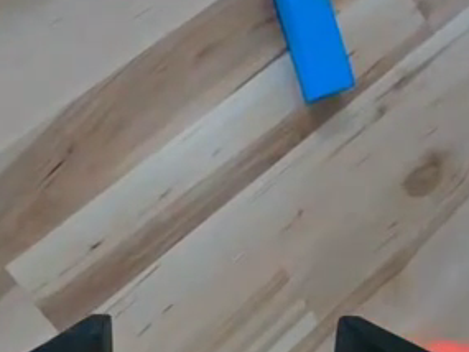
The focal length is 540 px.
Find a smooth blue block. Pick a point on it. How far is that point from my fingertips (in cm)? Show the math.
Where the fingertips would meet: pixel (233, 343), depth ~ 11.0 cm
Smooth blue block: pixel (303, 7), depth ~ 27.9 cm
Forward = object depth - fingertip depth = 27.9 - 11.0 = 16.9 cm
Right of the fingertips ~ 5.2 cm
Down from the fingertips ~ -14.7 cm
Straight-line distance = sqrt(forward**2 + right**2 + down**2) = sqrt(16.9**2 + 5.2**2 + (-14.7)**2) = 23.0 cm
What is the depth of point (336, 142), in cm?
30.2
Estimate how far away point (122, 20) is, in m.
0.266
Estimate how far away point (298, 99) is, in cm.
29.5
